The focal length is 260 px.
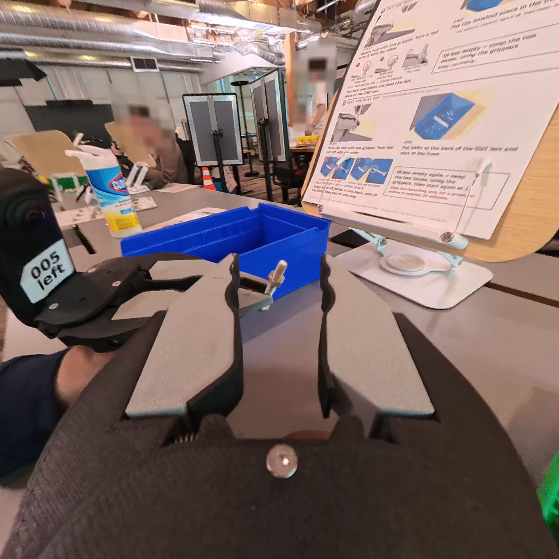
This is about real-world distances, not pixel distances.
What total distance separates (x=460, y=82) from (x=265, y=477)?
43.1 cm

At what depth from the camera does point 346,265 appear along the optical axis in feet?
1.62

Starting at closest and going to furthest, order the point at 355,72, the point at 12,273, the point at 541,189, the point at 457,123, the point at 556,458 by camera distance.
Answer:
the point at 556,458, the point at 12,273, the point at 541,189, the point at 457,123, the point at 355,72

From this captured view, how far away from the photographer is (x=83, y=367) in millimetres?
216

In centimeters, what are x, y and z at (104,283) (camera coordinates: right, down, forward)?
(-12.9, 0.3, 19.4)

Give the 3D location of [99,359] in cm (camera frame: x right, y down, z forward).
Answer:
(-14.0, 6.2, 20.4)

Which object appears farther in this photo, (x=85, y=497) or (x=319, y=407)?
(x=319, y=407)

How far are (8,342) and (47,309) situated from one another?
32.5 cm

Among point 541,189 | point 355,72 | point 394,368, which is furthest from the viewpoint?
point 355,72

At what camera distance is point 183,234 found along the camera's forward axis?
49.0 cm

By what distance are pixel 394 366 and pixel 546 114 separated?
0.34m

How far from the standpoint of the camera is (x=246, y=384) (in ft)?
0.94

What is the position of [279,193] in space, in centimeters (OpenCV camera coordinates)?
(0.1, -148.7, 453.1)

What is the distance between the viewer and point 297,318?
0.38m

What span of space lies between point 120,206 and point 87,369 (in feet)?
2.15

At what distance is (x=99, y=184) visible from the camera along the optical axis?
27.31 inches

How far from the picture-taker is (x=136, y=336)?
3.24 inches

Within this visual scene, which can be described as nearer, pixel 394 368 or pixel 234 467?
pixel 234 467

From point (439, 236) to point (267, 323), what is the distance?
23.9 centimetres

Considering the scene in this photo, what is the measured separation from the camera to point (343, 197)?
1.320 ft

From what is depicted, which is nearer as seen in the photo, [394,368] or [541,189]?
[394,368]

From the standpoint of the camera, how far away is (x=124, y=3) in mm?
3523

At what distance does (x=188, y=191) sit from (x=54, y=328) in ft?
4.15
